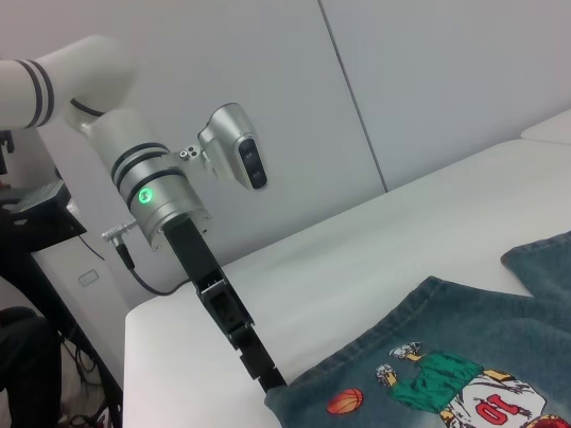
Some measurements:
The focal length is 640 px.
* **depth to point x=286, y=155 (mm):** 904
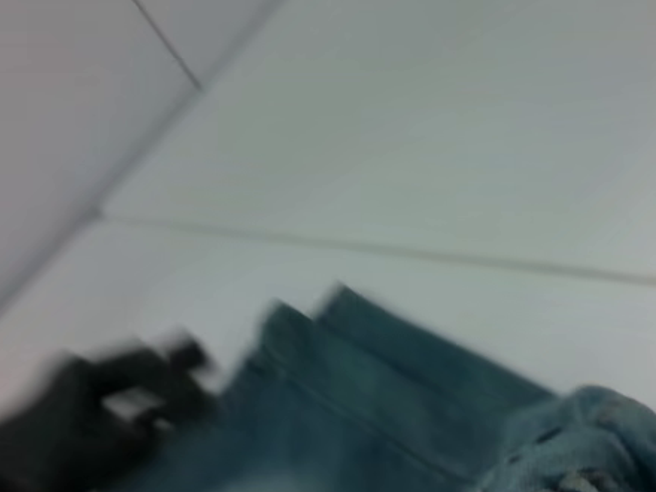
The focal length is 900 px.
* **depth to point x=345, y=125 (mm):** 808
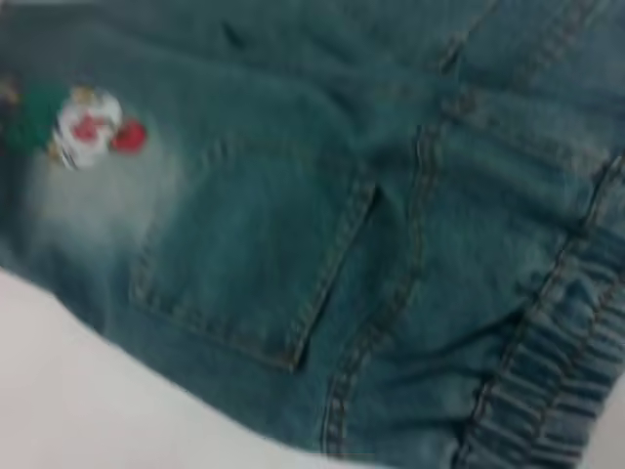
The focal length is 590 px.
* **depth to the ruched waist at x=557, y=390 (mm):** 252
